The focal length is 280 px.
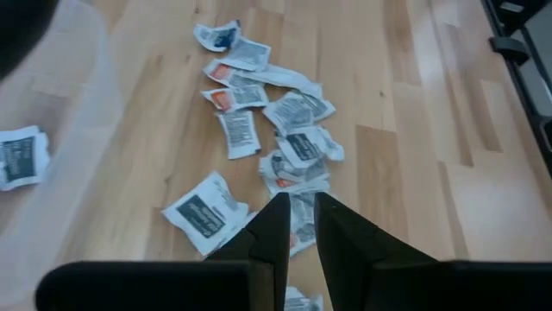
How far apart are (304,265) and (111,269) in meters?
0.20

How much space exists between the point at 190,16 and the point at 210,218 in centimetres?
23.4

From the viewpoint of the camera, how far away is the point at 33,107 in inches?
9.17

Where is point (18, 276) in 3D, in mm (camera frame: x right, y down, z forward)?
(-169, 78, 181)

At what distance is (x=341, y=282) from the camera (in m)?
0.08

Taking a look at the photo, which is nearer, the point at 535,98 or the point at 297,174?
the point at 297,174

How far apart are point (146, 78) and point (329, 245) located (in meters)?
0.25

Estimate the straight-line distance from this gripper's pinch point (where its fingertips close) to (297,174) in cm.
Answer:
12.7

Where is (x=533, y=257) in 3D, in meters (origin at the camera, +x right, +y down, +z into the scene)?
(0.240, 0.094, 0.260)

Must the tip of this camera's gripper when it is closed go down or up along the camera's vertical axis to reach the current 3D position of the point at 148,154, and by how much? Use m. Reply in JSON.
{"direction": "up", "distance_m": 0.022}

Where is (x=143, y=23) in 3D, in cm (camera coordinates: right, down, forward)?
(-14.4, -14.4, 29.8)

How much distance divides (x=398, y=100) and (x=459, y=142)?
0.264 ft

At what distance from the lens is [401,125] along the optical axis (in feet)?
0.99

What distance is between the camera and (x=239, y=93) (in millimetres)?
271

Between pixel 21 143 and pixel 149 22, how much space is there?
0.17 meters

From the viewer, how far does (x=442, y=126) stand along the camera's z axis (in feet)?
1.03

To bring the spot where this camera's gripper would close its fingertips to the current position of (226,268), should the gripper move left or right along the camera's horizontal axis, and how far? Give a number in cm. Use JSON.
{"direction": "left", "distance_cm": 1.7}

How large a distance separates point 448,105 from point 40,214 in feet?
1.35

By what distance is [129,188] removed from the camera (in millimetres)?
220

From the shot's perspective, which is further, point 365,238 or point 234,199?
point 234,199

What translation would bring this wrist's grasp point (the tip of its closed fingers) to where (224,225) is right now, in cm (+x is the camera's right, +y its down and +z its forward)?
(-5.1, 3.3, 10.6)

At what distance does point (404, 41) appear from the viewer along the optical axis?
369 mm

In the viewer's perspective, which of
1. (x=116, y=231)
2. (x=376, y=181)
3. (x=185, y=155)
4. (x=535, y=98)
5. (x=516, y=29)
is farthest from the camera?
(x=516, y=29)

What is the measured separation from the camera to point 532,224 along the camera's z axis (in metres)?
0.28

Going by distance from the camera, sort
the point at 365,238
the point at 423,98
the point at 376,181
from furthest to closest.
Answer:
the point at 423,98 → the point at 376,181 → the point at 365,238

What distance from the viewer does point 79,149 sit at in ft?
0.74
